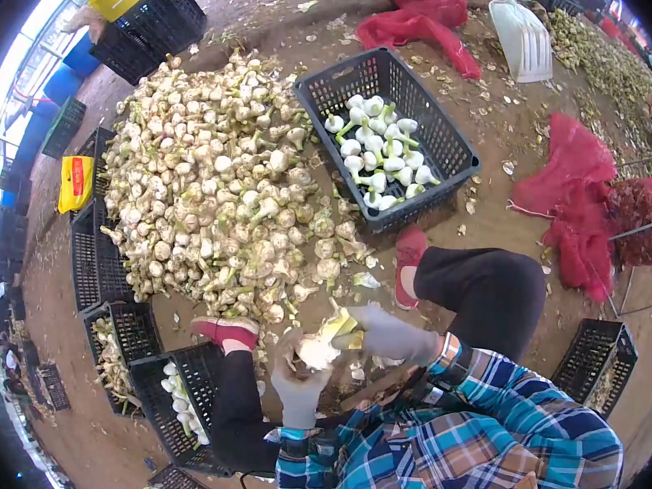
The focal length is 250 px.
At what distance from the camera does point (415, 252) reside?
62.7cm

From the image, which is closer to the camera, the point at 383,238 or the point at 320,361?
the point at 320,361

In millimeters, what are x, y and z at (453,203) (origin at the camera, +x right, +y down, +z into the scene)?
(387, -128, 691)

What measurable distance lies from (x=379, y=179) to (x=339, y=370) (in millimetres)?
575

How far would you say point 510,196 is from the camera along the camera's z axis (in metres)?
0.667

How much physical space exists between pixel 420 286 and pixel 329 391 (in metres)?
0.431

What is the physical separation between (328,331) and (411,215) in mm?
483

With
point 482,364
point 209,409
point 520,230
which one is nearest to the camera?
point 482,364

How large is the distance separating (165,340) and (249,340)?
46.2cm

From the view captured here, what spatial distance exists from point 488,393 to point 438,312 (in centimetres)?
43.2

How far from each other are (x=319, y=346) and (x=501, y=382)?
0.893 feet

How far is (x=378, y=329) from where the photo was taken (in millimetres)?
311

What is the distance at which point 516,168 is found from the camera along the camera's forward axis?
0.666m

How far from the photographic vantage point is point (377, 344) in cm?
31.0

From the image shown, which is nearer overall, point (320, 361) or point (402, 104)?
point (320, 361)

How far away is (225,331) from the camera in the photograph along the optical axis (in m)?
0.701

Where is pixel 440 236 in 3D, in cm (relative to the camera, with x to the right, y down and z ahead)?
(34.1, -2.6, 69.7)

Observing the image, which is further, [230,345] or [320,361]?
[230,345]

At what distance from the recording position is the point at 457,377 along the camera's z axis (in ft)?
0.930

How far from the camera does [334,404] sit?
66.6 centimetres

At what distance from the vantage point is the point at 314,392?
12.22 inches

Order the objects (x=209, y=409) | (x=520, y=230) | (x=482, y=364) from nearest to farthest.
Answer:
(x=482, y=364) → (x=209, y=409) → (x=520, y=230)

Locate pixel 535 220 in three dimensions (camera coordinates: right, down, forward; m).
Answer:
(0.735, -0.090, 0.652)
